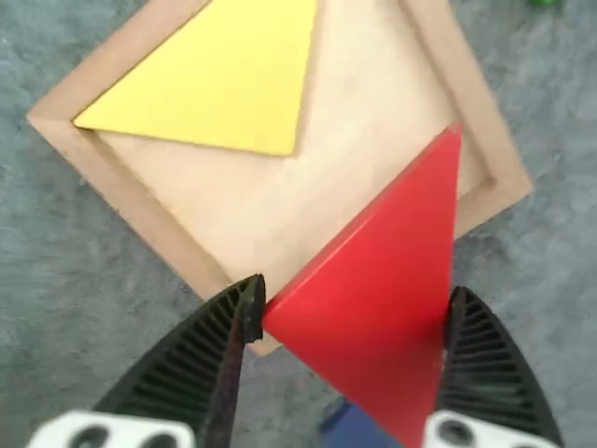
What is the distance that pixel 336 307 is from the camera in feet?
0.382

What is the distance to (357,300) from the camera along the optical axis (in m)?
0.117

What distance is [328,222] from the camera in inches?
6.85

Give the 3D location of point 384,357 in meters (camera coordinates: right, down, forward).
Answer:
(0.026, 0.040, 0.123)

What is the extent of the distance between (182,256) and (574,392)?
231 mm

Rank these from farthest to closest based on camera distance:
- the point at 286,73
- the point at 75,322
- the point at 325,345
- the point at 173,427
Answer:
the point at 75,322 → the point at 286,73 → the point at 325,345 → the point at 173,427

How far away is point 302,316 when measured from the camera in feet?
0.382

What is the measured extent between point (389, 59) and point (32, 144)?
5.05 inches

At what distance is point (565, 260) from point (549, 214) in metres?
0.028

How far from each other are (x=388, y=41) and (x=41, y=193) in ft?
0.446

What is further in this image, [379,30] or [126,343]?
[126,343]

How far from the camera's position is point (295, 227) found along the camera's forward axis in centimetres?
17.3

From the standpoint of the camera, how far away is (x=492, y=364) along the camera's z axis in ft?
0.301

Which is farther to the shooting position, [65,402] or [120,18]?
[65,402]

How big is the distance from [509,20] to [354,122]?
0.065m

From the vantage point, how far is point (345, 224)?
17.5 centimetres

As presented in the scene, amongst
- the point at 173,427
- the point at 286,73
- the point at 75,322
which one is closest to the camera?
the point at 173,427

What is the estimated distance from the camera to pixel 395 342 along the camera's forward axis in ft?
0.401

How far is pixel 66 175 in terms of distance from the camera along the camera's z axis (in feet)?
0.507

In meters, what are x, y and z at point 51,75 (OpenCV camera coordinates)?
(-0.080, -0.048, 0.141)

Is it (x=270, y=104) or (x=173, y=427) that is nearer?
(x=173, y=427)

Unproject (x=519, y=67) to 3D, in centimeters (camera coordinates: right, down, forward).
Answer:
(8.4, -5.7, 15.9)

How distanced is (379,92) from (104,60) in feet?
0.304
